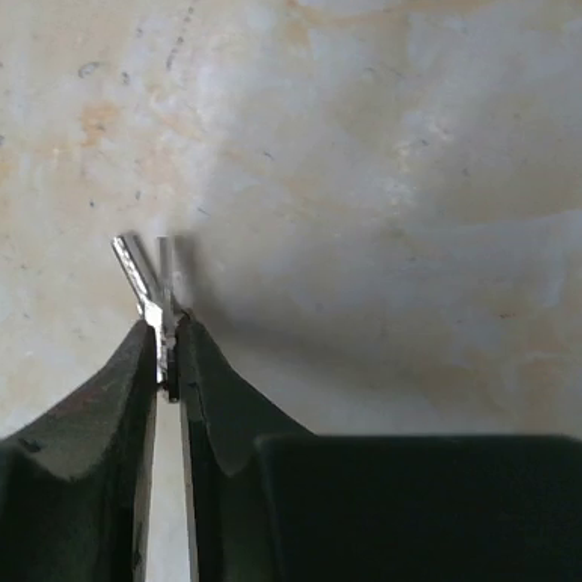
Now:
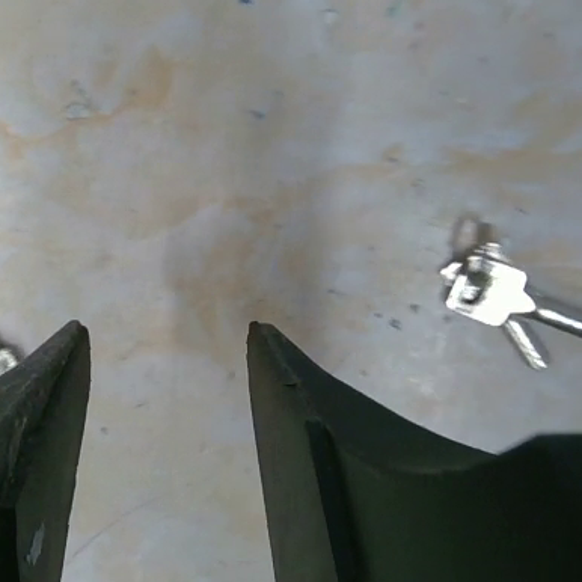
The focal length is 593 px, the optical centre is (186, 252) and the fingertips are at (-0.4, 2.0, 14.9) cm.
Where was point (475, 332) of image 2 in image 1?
out of view
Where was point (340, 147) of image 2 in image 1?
out of view
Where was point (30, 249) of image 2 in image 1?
[277, 187]
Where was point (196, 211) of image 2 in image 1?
out of view
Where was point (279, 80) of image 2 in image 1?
out of view
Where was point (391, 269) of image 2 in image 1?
out of view
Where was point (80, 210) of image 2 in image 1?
[374, 147]
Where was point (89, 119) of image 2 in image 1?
[440, 1]
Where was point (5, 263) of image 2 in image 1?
[235, 195]
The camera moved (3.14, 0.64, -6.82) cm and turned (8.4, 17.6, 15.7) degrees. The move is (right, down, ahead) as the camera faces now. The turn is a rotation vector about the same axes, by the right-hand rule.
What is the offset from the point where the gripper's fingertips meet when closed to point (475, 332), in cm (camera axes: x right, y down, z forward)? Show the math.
Same point in image 1: out of view, so can't triangulate
Estimated depth ~ 17.8 cm
Right of the camera = (x - centre x) * depth / focal length = (475 - 186) * 17.8 / 593 = 8.7 cm
Down from the camera = (y - centre y) * depth / focal length = (332 - 252) * 17.8 / 593 = 2.4 cm
From the fingertips = (right, down, depth) - fingertips = (8.7, 2.4, 17.8) - (-0.4, 2.0, 14.9) = (9.1, 0.4, 2.9) cm
Between the fingers? no
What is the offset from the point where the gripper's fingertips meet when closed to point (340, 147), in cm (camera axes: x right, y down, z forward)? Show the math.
Same point in image 1: out of view, so can't triangulate
Estimated depth ~ 17.9 cm
Right of the camera = (x - centre x) * depth / focal length = (340 - 186) * 17.9 / 593 = 4.6 cm
Down from the camera = (y - centre y) * depth / focal length = (147 - 252) * 17.9 / 593 = -3.2 cm
From the fingertips = (right, down, depth) - fingertips = (4.6, -3.2, 17.9) - (-0.4, 2.0, 14.9) = (5.0, -5.2, 3.0) cm
Between the fingers? no
